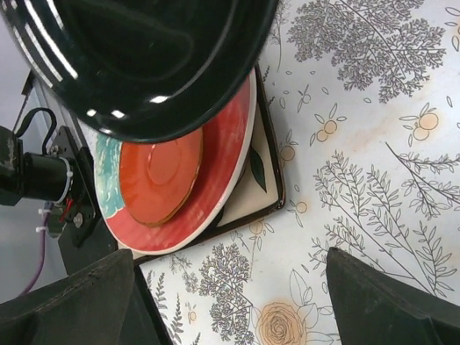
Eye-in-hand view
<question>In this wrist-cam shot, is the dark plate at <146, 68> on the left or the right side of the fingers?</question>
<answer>Looks like left.</answer>
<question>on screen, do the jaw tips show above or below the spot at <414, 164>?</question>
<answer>The jaw tips appear below the spot at <414, 164> in the camera image.</answer>
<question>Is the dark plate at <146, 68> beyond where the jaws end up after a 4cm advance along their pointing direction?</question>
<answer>Yep.</answer>
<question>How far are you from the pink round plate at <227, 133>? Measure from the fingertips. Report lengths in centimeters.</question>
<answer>Around 14.0cm to the pink round plate at <227, 133>.</answer>
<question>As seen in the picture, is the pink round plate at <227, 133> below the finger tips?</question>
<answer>Nope.</answer>
